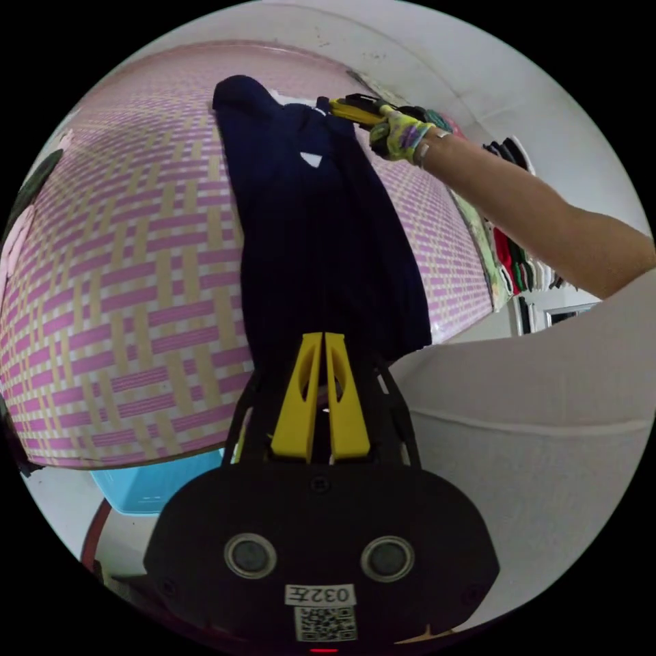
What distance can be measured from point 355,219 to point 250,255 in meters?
0.207

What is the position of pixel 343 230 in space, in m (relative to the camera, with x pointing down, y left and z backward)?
(-0.170, -0.022, -0.288)

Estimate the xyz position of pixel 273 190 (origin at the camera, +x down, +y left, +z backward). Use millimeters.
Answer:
(-210, 81, -227)

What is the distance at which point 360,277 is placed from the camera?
29.3 centimetres

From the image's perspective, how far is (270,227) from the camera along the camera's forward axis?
0.727 ft

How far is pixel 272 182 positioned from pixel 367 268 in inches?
8.01

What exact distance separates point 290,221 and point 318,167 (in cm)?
16.5

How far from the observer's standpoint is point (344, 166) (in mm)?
306

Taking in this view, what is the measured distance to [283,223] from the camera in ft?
0.758

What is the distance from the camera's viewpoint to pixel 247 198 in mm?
207

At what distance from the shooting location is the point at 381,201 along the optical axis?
13.81 inches

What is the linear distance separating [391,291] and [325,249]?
0.439 feet

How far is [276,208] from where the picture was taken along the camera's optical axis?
227mm

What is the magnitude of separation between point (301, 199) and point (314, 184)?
0.055 meters

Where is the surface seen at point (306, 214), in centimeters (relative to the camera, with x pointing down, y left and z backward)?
(-17.7, 3.4, -25.3)

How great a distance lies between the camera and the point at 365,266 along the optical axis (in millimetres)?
303

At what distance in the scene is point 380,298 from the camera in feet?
1.020

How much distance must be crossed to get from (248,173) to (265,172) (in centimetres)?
2.8
